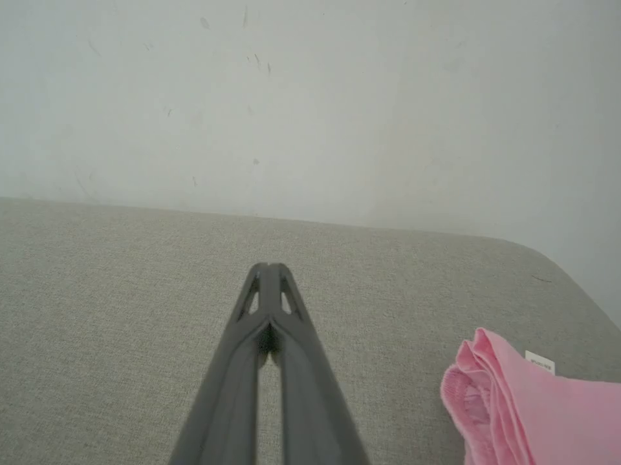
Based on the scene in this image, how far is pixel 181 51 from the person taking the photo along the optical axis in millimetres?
478

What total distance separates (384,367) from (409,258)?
0.18m

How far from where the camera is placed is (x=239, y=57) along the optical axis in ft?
1.57

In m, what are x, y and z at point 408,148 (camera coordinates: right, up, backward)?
(0.157, 0.137, -0.540)

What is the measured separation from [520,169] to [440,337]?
38.9 cm

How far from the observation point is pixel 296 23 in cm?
45.3

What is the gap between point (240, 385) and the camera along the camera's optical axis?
0.203ft

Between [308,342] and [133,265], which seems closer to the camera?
[308,342]

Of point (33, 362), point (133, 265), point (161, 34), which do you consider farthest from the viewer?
point (161, 34)

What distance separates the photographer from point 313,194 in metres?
0.60

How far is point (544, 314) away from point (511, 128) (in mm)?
302

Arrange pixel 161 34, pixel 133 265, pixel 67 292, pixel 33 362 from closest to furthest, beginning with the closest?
pixel 33 362 → pixel 67 292 → pixel 133 265 → pixel 161 34

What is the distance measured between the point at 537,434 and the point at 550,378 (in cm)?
7.5

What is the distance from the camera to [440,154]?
544mm

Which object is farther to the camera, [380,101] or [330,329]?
[380,101]

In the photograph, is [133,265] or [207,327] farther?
[133,265]

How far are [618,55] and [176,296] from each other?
2.104 feet

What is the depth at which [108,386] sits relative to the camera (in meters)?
0.21

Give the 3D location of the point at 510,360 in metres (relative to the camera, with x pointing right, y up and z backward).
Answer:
(0.124, -0.080, -0.212)

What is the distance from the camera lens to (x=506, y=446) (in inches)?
7.04

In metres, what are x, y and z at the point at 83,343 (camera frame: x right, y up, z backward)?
(-0.186, -0.091, -0.239)

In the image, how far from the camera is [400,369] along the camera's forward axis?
0.849 feet

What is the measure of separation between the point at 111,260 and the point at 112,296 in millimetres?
65
